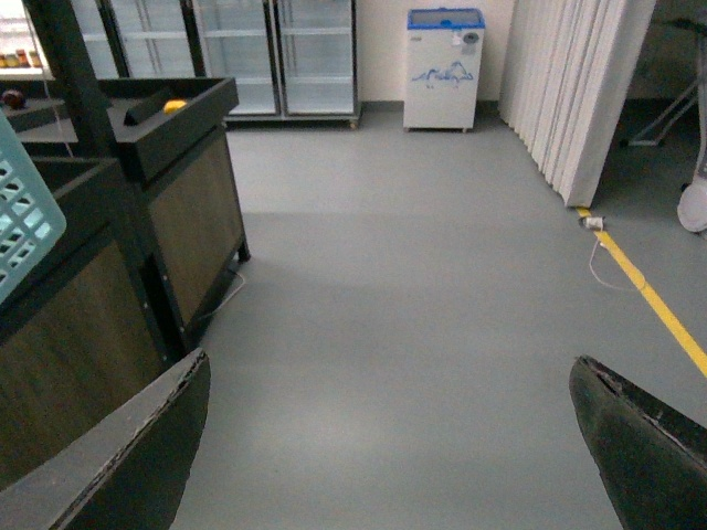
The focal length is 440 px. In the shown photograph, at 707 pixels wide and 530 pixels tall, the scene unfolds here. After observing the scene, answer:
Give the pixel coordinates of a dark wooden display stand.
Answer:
[167,211]

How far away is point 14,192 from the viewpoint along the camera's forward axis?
0.372 m

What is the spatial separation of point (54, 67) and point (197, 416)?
3.497 feet

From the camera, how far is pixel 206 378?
0.096 m

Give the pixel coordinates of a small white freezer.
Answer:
(444,66)

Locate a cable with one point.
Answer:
[621, 288]

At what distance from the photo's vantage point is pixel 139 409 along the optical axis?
7.7cm

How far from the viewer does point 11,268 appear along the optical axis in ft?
1.254

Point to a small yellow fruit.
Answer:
[175,107]

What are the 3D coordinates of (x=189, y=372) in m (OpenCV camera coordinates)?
(-0.033, 0.020, 0.088)

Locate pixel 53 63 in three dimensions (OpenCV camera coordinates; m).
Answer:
(-0.602, -0.415, 0.873)

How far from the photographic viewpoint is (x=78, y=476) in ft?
0.206

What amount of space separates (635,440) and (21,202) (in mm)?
486

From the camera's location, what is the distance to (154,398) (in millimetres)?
80

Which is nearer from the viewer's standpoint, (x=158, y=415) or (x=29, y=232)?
(x=158, y=415)

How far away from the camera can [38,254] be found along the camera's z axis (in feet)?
1.336

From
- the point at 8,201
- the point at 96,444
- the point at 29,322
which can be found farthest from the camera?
the point at 29,322

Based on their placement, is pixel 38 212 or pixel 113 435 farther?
pixel 38 212

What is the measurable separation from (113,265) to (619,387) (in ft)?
3.524

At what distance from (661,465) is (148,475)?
0.287 ft

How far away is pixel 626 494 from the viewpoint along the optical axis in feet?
0.269
